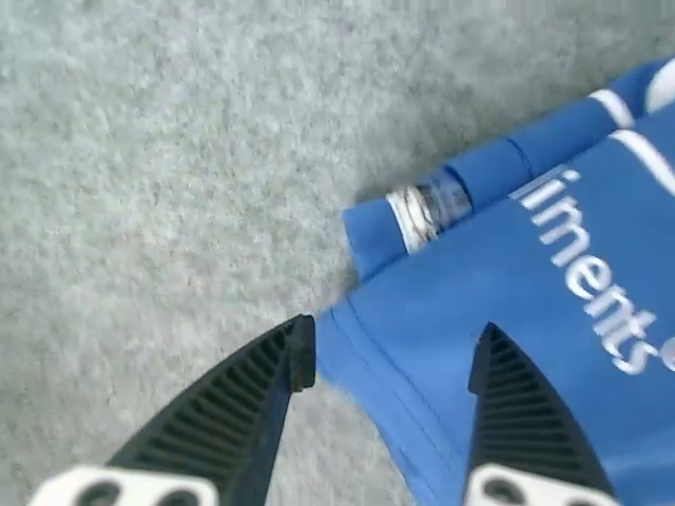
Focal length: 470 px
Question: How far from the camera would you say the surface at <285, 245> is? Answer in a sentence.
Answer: The surface at <285, 245> sits 178 mm from the camera.

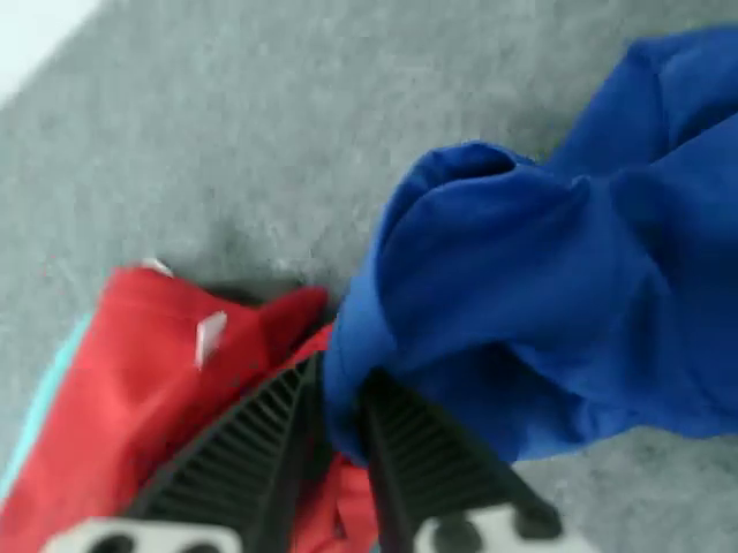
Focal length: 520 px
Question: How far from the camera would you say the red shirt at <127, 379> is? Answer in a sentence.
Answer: The red shirt at <127, 379> sits 215 mm from the camera.

